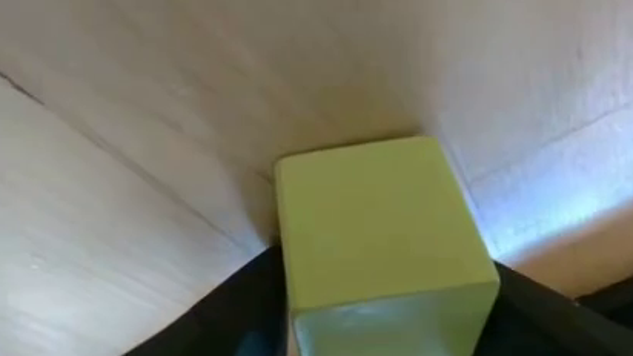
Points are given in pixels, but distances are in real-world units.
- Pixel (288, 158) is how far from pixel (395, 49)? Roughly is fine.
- ~1 in
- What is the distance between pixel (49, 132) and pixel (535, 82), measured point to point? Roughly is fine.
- ~3 in
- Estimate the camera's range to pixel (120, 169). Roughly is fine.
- ~3 in
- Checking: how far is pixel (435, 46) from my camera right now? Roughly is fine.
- ~3 in
